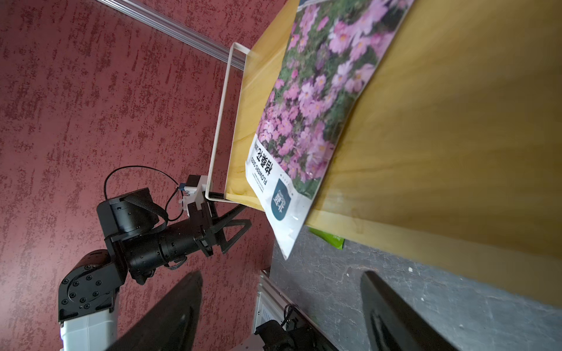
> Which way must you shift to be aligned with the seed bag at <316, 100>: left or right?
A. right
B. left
A
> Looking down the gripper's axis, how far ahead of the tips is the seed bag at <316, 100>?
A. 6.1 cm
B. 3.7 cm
A
